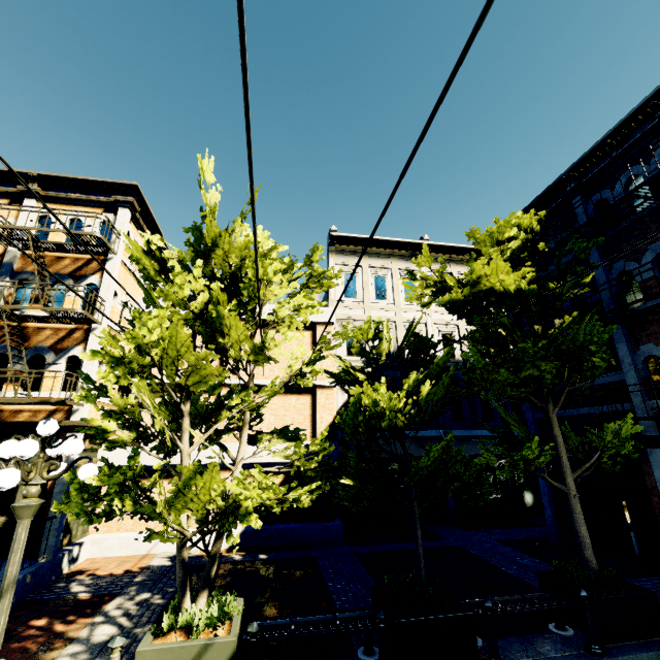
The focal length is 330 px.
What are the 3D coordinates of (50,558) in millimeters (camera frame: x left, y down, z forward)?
(7271, 5932, 8570)

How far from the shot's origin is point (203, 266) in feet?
20.7

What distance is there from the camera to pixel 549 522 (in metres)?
11.5

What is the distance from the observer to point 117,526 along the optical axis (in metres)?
11.2

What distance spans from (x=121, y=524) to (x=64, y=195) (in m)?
11.7

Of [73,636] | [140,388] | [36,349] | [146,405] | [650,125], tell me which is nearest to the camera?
[140,388]

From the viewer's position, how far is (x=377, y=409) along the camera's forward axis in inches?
254

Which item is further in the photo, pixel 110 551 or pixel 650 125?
pixel 110 551

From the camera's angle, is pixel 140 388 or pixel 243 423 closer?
pixel 140 388

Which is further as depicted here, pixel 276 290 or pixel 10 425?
pixel 10 425

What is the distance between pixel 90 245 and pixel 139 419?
7802mm

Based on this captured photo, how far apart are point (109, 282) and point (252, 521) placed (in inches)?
394

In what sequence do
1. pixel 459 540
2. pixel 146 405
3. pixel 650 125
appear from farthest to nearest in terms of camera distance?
pixel 459 540 > pixel 650 125 > pixel 146 405

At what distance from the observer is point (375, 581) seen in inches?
329

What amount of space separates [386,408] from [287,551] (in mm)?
8077

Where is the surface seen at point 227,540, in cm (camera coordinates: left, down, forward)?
(148, 305, 477)

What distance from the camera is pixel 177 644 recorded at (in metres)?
4.57

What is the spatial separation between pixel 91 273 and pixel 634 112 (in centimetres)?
1715

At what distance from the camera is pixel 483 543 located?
36.5ft

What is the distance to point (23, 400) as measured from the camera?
8.52 metres

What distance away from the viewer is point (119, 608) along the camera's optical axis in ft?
23.2

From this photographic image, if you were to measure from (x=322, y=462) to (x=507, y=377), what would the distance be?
4074 mm

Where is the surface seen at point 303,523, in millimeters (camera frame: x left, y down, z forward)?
(962, 7072, 12070)
